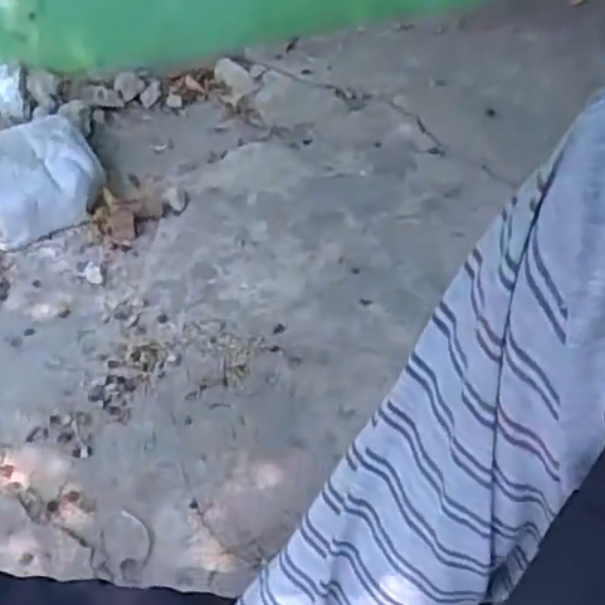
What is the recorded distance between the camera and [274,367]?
115.8 centimetres

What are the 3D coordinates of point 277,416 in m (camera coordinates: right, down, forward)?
(-0.037, 0.169, 1.097)

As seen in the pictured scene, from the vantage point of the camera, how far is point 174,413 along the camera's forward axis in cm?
110.8

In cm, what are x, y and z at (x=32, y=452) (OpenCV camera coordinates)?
(-38.7, 21.4, 105.5)

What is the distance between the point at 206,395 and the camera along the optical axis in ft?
3.685

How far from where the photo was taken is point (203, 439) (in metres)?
1.072

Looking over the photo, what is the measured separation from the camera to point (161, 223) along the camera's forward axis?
4.535 ft

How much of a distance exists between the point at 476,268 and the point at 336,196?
1.173 m

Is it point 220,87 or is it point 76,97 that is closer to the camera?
point 76,97

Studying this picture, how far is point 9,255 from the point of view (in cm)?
132.1

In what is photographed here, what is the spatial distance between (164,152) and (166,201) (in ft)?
0.479

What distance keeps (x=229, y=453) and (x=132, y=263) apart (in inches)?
17.08

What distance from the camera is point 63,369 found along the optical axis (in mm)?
1159

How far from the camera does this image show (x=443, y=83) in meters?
1.698

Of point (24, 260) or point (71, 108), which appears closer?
point (24, 260)

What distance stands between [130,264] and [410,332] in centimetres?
50.3

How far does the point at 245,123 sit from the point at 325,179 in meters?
0.246

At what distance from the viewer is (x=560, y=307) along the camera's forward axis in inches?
9.44

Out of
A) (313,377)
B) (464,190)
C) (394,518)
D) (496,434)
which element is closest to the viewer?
(496,434)

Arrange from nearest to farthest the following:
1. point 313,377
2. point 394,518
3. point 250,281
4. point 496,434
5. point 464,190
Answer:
1. point 496,434
2. point 394,518
3. point 313,377
4. point 250,281
5. point 464,190

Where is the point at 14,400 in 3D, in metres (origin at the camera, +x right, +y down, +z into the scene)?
(-0.434, 0.148, 1.114)

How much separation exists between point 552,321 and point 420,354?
7.6 cm

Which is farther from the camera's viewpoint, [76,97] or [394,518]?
[76,97]
